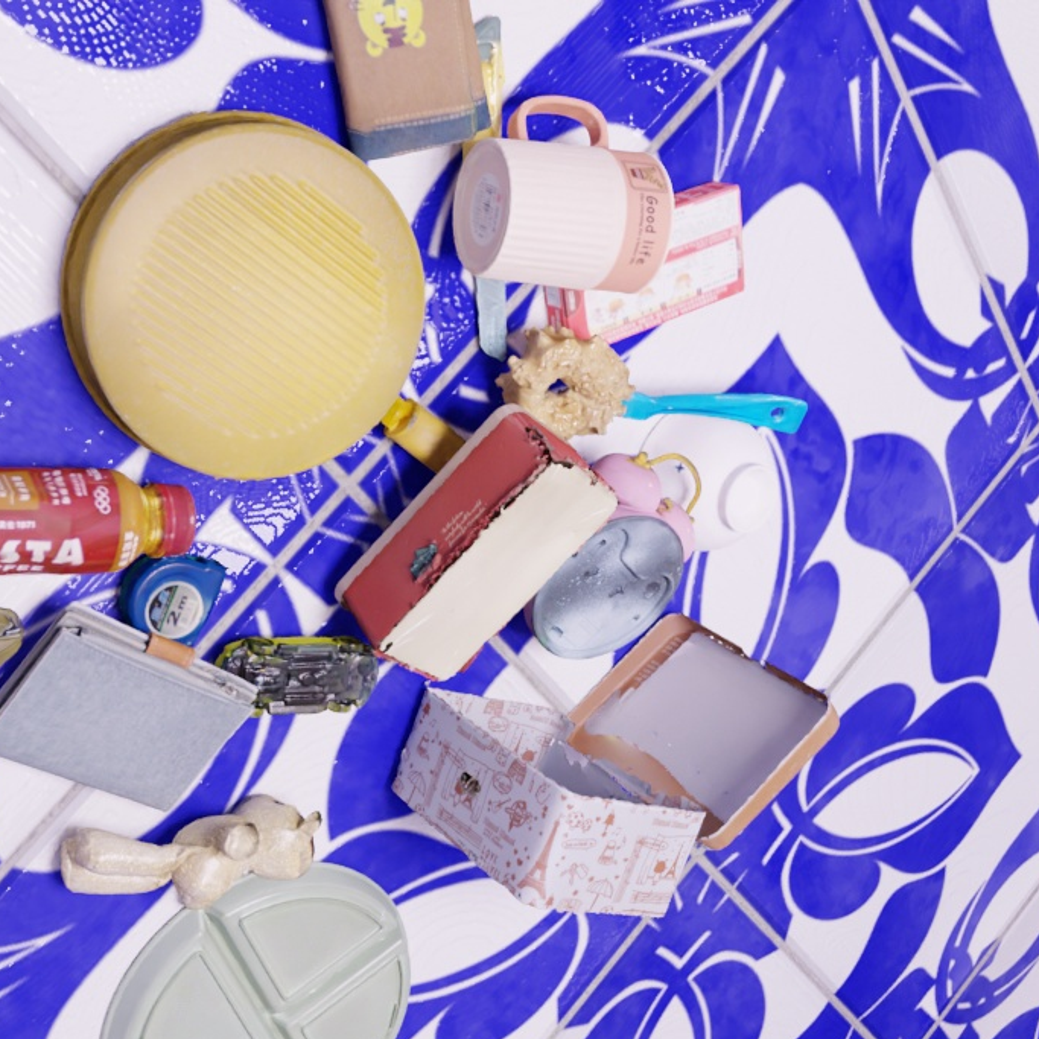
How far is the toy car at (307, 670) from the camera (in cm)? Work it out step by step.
Opposite edges: (216, 664), (378, 664)
Physical size ~ 10.0 cm
Size in pixels = 378 - 216 = 162 px
Focal length ~ 1400 px
Depth = focal length * physical size / size in pixels = 1400 * 10.0 / 162 = 86.4 cm
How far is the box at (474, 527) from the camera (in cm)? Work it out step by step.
Opposite edges: (571, 445), (375, 650)
Physical size ~ 17.4 cm
Size in pixels = sqrt((571 - 375)**2 + (650 - 445)**2) = 284 px
Depth = focal length * physical size / size in pixels = 1400 * 17.4 / 284 = 85.8 cm
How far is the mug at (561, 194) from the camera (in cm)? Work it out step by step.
Opposite edges: (452, 194), (673, 194)
Physical size ~ 13.0 cm
Size in pixels = 673 - 452 = 221 px
Depth = focal length * physical size / size in pixels = 1400 * 13.0 / 221 = 82.4 cm
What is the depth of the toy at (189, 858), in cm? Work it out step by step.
Opposite edges: (60, 875), (320, 825)
Physical size ~ 16.2 cm
Size in pixels = sqrt((320 - 60)**2 + (875 - 825)**2) = 265 px
Depth = focal length * physical size / size in pixels = 1400 * 16.2 / 265 = 85.6 cm
